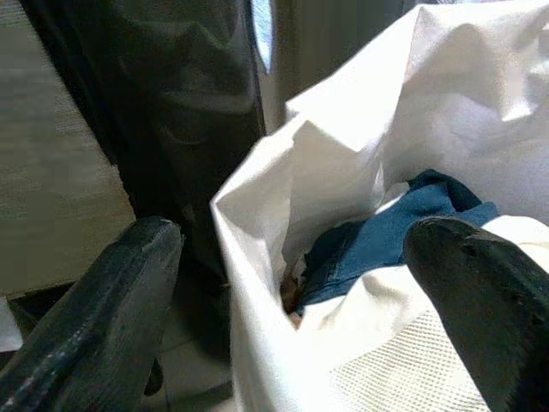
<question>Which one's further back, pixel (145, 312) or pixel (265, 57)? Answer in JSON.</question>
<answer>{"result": "pixel (265, 57)"}</answer>
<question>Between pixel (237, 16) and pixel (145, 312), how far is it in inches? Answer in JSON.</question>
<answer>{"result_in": 8.1}</answer>
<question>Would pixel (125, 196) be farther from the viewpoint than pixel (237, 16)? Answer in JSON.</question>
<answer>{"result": true}</answer>
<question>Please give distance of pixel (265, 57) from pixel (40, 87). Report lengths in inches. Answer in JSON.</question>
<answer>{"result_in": 6.1}</answer>
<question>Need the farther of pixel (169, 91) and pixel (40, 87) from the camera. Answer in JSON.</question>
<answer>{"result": "pixel (169, 91)"}</answer>
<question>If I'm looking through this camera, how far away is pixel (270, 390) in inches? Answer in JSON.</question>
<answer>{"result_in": 4.6}</answer>
